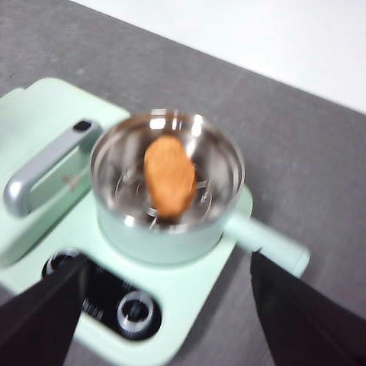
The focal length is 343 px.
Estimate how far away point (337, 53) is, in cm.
59.8
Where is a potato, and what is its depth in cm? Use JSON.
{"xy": [169, 174], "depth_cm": 33.7}
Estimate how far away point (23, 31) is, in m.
0.713
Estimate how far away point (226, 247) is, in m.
0.387
